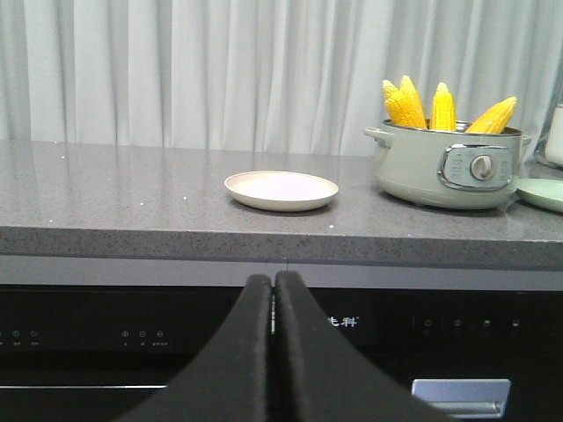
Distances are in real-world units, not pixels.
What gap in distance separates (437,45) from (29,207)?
104.0cm

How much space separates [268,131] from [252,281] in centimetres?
108.9

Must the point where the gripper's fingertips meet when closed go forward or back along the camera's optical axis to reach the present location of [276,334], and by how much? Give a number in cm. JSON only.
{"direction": "back", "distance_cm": 2.4}

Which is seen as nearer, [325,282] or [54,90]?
[325,282]

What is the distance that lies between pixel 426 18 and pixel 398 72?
0.480 ft

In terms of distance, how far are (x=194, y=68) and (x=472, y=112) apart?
78.0cm

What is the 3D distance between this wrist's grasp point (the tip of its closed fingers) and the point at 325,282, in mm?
529

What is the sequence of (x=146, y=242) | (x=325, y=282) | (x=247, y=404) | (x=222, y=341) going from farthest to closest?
(x=325, y=282), (x=146, y=242), (x=222, y=341), (x=247, y=404)

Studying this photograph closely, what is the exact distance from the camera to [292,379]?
79 millimetres

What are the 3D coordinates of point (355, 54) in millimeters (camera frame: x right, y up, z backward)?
(217, 364, -1159)

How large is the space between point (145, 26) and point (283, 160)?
486 mm

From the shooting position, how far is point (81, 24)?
1.09 meters

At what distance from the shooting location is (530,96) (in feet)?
4.05

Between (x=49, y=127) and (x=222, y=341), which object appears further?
(x=49, y=127)

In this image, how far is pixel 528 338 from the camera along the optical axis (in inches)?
27.10

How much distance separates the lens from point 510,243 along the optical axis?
0.63 m

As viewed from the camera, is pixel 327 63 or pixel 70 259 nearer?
pixel 70 259

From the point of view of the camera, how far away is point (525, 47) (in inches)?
46.14

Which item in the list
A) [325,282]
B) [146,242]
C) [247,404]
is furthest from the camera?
[325,282]

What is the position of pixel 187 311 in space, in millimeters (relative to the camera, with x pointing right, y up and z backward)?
(-124, -174, -627)

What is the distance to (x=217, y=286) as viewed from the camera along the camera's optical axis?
0.62 metres

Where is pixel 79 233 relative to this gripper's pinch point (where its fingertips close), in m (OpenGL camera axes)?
(-0.259, -0.026, -0.460)

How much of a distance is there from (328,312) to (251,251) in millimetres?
149

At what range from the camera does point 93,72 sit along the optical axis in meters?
1.13

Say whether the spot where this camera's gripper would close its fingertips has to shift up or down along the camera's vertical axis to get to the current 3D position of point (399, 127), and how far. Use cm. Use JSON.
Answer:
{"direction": "up", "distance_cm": 14.0}

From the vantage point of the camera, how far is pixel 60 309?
0.61 m

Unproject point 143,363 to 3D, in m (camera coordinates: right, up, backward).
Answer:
(-0.193, -0.255, -0.646)
